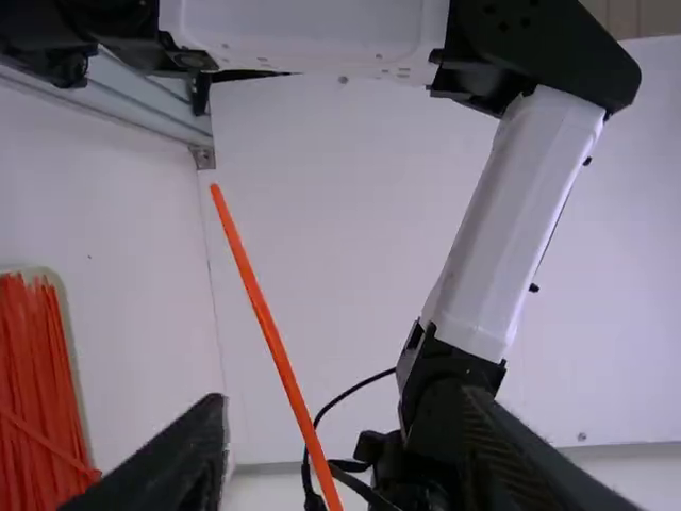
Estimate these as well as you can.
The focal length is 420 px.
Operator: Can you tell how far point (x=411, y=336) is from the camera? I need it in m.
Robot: 0.322m
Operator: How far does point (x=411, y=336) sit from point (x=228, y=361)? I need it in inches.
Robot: 24.1in
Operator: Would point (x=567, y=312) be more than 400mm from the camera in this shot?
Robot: Yes
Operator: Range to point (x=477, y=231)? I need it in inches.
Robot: 10.8in
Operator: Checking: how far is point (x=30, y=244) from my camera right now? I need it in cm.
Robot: 38.7cm
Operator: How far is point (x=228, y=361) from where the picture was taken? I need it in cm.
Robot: 84.3cm
